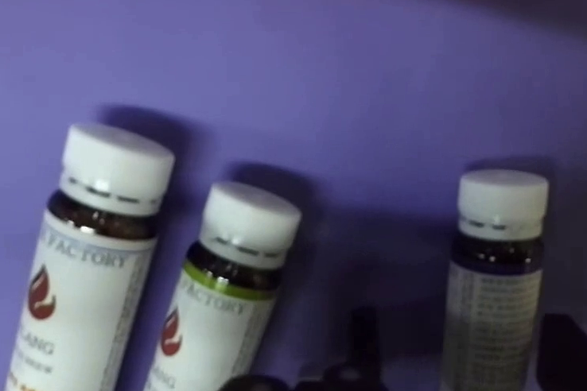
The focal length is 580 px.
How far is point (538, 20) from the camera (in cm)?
14.9
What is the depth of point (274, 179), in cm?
15.1
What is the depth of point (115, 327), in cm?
13.7
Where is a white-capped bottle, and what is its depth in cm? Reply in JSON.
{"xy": [224, 296], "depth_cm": 13.8}
